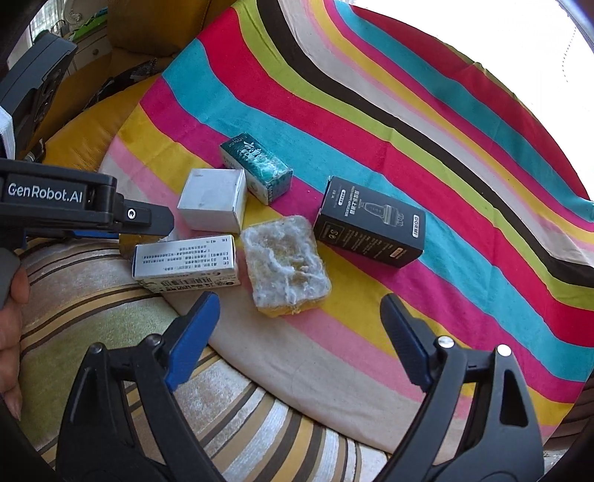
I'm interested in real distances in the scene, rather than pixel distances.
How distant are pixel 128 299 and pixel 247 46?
13.39 inches

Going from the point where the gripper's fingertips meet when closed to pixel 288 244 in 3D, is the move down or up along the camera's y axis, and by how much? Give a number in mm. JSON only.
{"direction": "up", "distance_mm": 28}

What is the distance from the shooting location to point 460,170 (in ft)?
0.886

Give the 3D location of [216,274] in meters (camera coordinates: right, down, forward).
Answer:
(-0.053, 0.028, 0.137)

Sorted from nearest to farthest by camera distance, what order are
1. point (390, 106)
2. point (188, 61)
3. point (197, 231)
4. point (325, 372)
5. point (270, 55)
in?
point (325, 372), point (197, 231), point (188, 61), point (270, 55), point (390, 106)

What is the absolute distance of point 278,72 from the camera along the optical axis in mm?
286

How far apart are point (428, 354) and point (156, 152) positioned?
0.288 meters

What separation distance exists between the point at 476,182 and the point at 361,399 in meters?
0.328

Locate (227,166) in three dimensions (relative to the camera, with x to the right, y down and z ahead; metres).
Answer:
(-0.067, -0.060, 0.199)

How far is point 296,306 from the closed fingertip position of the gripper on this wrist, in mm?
13

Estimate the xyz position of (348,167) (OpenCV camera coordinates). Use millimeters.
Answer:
(50, -66, 230)

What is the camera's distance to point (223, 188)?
0.157 metres

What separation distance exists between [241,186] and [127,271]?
11.6cm

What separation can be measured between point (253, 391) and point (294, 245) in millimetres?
106

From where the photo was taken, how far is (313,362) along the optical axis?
14.0 centimetres

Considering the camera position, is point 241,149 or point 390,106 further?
point 390,106

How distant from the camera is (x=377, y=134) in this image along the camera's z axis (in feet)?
0.883

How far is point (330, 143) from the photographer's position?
24.6 centimetres

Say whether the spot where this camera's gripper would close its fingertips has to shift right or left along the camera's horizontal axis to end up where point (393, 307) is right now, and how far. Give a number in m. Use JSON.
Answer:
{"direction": "right", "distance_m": 0.043}

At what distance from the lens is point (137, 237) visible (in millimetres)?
137

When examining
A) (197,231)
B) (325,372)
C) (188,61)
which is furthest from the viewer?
(188,61)

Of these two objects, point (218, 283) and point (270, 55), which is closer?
point (218, 283)

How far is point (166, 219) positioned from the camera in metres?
0.129

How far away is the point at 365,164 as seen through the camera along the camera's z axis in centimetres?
23.6

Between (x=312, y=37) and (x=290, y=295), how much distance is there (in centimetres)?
41.5

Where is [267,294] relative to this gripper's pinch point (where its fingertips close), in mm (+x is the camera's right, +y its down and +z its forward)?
(-21, 2, 3)
